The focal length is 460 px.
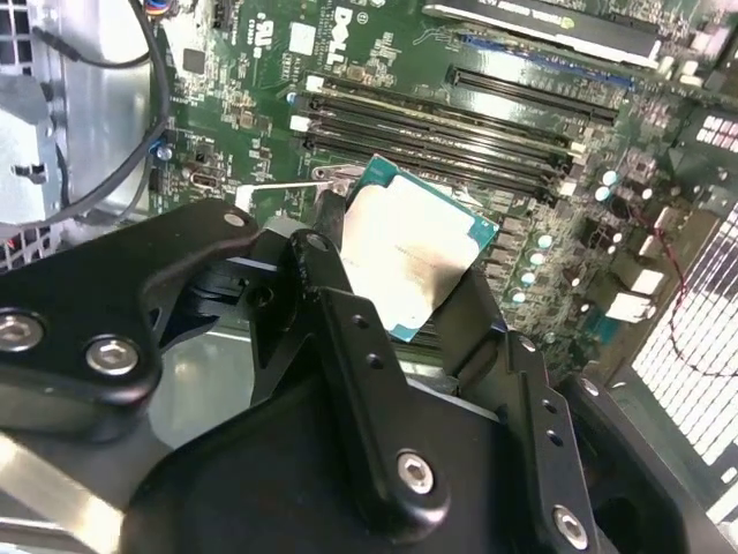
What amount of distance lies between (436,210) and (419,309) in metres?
0.035

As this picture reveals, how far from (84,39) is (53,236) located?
0.122m

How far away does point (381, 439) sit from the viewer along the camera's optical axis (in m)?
0.063

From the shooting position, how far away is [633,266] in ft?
0.886

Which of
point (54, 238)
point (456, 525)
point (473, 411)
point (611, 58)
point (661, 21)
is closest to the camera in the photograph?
point (456, 525)

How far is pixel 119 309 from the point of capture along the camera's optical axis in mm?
68

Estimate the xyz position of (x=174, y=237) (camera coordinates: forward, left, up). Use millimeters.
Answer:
(89, 38, 7)

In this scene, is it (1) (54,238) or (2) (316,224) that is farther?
(1) (54,238)

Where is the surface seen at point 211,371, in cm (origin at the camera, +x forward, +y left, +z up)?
(27.8, 9.5, -5.9)

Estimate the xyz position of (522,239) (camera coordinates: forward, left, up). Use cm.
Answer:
(28.1, -9.6, 2.2)

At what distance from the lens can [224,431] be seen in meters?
0.065

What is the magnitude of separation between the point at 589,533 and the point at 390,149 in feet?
0.711

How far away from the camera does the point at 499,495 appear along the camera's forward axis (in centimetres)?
7.5

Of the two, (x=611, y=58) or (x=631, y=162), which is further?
(x=631, y=162)

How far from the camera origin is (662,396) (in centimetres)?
25.4

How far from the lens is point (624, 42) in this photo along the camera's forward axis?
0.167 m

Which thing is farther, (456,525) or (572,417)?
(572,417)

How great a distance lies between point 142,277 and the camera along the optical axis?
76 millimetres

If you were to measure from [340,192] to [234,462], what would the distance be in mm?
214

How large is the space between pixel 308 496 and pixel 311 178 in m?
0.223

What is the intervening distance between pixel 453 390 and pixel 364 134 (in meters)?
0.166

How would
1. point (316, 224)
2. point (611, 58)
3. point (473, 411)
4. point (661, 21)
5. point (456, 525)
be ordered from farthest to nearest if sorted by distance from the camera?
1. point (661, 21)
2. point (611, 58)
3. point (316, 224)
4. point (473, 411)
5. point (456, 525)

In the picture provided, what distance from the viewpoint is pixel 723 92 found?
0.601 ft
